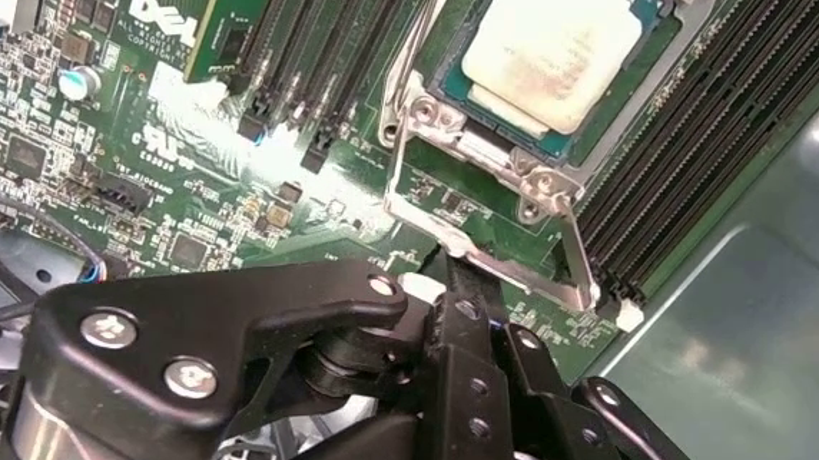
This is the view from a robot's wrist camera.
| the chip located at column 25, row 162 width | 0.011 meters |
